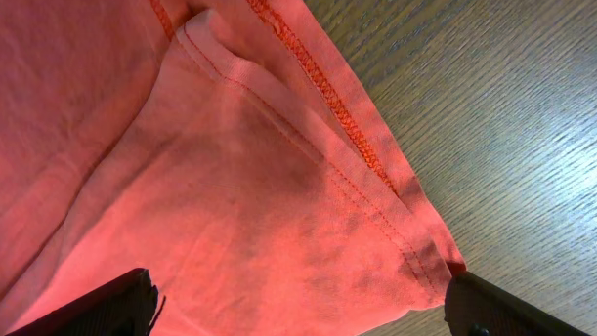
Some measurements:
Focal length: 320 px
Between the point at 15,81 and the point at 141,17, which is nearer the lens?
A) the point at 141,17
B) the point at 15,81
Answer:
A
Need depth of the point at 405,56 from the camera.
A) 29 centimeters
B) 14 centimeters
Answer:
B
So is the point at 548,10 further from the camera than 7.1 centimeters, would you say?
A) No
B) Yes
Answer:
B
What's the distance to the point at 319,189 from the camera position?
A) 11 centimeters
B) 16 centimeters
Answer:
B
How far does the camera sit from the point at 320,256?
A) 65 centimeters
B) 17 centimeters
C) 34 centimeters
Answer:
B
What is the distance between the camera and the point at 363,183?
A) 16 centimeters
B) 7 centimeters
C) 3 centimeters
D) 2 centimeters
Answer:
A
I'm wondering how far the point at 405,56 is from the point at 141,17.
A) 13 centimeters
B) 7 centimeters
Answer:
A
